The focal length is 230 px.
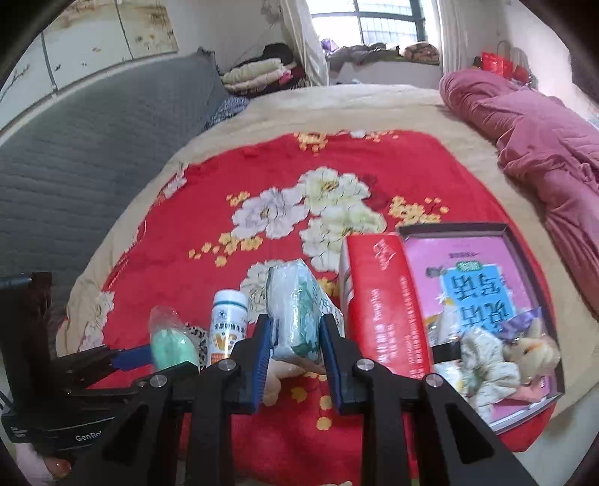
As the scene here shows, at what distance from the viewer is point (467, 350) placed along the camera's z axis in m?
0.183

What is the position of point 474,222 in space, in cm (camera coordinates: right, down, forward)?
(29.5, -6.4, 29.5)

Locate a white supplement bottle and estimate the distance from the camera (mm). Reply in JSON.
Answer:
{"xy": [228, 327], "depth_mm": 263}

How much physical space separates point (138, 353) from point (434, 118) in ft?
3.689

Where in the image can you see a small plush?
[532, 348]

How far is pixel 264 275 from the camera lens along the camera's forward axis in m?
0.349

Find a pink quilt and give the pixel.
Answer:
[539,138]

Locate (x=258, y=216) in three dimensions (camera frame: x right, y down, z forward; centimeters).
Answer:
(-7.8, -9.1, 45.3)

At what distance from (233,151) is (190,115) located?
0.774 meters

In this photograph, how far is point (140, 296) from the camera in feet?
1.210

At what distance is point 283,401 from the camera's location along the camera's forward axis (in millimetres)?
223

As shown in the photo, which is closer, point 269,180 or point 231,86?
point 269,180

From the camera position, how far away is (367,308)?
0.644 feet

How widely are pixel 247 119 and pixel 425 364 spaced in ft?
4.145

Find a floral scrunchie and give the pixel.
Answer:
[487,365]

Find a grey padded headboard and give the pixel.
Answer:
(75, 165)

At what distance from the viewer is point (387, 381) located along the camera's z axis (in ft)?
0.216

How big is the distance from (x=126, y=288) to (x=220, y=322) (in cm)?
30.4

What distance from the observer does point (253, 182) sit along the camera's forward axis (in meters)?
0.540

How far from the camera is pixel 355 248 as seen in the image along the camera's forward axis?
24.1 cm

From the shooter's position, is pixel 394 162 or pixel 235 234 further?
pixel 394 162

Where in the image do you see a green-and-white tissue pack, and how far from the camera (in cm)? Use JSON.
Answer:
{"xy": [294, 318], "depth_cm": 11.0}

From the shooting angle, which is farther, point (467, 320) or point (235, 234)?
point (235, 234)
